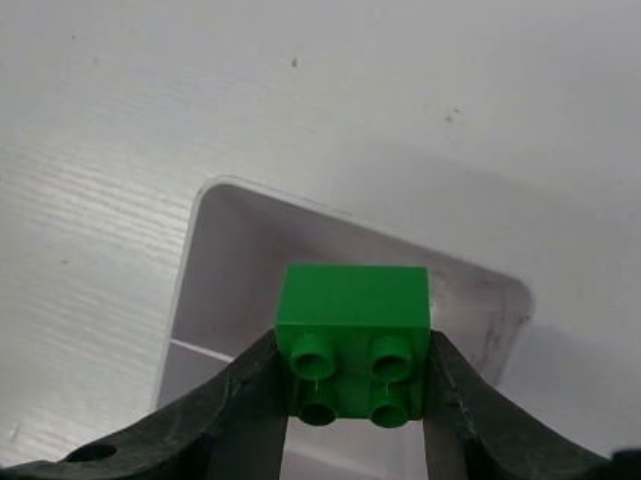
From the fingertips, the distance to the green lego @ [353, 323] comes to 0.02 m.
